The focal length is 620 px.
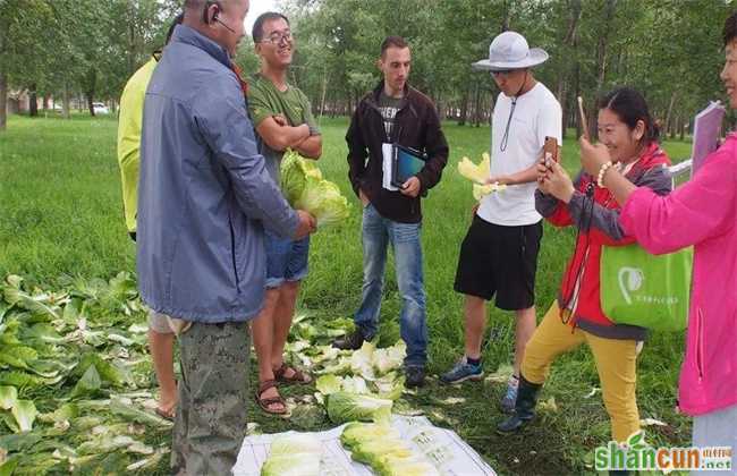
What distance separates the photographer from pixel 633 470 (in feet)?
10.0

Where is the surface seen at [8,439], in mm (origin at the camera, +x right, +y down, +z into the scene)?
(-1888, 1056, 3232)

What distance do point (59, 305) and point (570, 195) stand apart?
14.1ft

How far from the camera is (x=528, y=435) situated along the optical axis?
3.65 metres

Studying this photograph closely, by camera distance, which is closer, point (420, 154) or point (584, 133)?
point (584, 133)

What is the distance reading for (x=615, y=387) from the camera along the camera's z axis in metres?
2.94

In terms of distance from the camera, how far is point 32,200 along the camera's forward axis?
8.15 metres

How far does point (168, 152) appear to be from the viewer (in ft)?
7.43

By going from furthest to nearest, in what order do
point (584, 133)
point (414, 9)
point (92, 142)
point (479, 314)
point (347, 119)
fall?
point (347, 119)
point (414, 9)
point (92, 142)
point (479, 314)
point (584, 133)

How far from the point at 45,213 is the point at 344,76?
4183 centimetres

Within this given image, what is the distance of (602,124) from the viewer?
286cm

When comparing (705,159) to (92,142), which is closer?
(705,159)

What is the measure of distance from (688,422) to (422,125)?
2.57 m

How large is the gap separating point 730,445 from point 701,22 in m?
9.62

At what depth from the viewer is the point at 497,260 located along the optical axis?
392 cm

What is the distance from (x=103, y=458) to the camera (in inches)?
126

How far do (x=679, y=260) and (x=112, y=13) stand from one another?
51436 mm

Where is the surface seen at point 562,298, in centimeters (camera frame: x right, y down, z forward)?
(98, 31, 312)

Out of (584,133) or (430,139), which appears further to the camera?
(430,139)

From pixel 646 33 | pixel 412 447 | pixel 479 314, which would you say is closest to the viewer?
pixel 412 447

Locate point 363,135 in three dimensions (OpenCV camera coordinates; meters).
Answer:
(-0.04, -0.75, 4.50)

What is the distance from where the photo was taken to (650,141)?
2.86m

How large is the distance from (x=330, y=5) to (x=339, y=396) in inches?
1894
